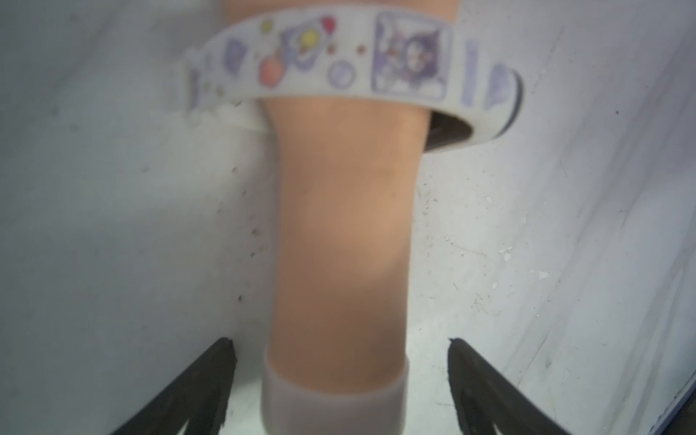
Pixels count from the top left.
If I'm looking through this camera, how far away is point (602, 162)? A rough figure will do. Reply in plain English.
Point (602, 162) sits about 0.15 metres away.

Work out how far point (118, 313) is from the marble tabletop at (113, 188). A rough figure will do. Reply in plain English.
About 0.04 metres apart.

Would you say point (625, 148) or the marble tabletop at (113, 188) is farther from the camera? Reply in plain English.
Point (625, 148), by depth.

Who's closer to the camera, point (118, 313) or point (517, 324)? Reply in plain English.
Point (118, 313), by the look of it.

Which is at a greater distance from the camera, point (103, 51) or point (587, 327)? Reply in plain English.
It's point (587, 327).

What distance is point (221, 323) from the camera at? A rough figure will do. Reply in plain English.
That's 0.09 metres.

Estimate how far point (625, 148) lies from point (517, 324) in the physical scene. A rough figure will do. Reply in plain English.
Approximately 0.13 metres.

